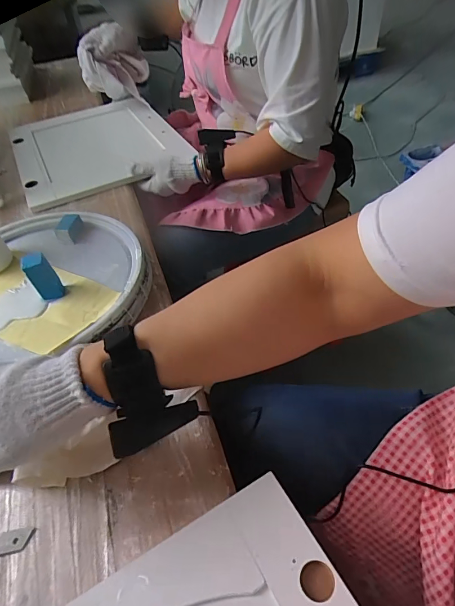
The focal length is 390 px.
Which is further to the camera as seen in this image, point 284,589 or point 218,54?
point 218,54

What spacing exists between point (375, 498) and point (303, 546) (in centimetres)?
14.2

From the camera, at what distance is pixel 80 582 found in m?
0.313

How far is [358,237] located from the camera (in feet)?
0.854

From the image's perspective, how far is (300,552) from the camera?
30.7 cm

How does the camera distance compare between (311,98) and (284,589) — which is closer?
(284,589)

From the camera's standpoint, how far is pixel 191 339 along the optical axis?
28.2 cm

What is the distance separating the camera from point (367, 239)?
0.824 ft

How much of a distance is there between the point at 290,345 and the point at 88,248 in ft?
1.313

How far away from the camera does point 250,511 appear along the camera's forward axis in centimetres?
32.9

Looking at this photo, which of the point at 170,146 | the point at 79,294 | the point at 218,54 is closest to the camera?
the point at 79,294

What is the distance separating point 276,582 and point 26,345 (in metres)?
0.356

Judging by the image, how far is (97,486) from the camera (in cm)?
36.5

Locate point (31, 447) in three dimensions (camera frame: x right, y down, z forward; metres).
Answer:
(-0.134, 0.099, 0.264)

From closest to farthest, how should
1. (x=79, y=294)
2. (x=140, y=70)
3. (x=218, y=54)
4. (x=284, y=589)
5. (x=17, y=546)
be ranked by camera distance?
(x=284, y=589) → (x=17, y=546) → (x=79, y=294) → (x=218, y=54) → (x=140, y=70)

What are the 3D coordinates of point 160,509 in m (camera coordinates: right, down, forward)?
(-0.060, 0.186, 0.347)

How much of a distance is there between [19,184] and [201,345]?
64.7cm

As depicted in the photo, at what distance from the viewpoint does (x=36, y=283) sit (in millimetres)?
484

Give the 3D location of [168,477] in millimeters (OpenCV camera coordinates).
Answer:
(-56, 165, 366)

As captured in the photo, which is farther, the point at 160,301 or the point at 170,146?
the point at 170,146

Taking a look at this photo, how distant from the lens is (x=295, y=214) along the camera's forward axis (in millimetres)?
803

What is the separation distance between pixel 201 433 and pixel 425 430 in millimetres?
242
